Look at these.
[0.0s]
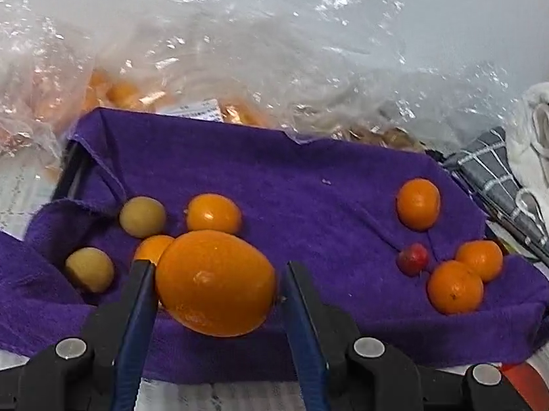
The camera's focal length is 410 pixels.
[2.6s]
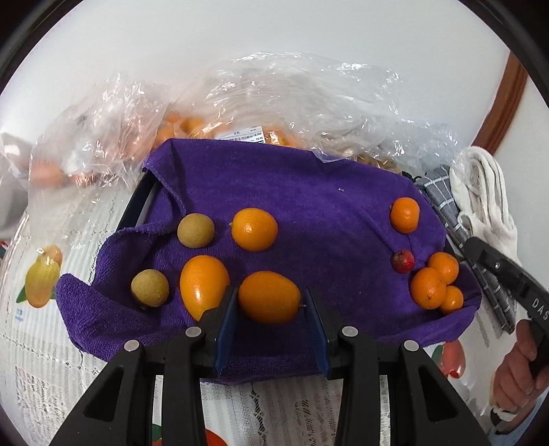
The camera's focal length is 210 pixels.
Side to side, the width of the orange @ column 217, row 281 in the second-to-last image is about 0.035 metres.
